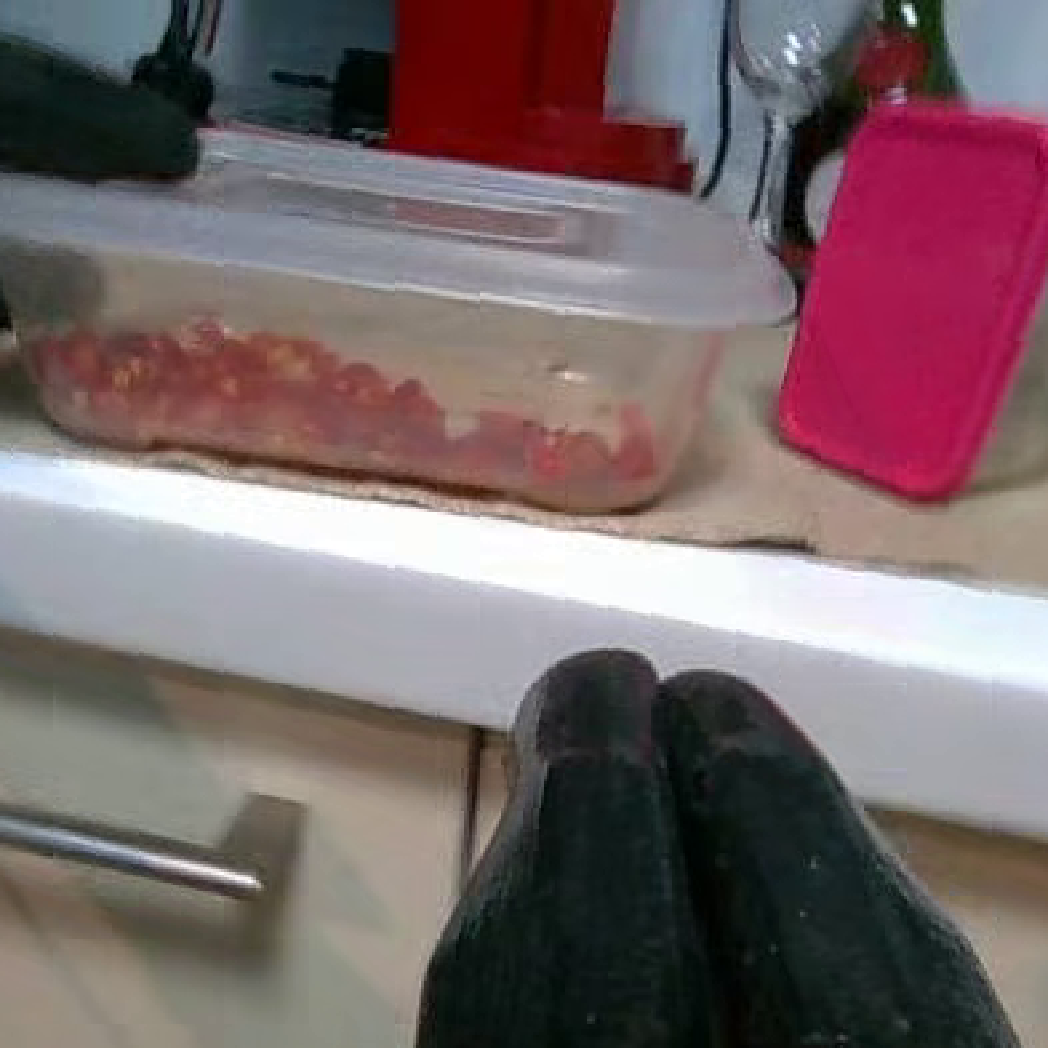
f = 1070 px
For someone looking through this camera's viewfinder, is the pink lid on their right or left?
right
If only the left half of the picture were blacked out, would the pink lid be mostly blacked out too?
no
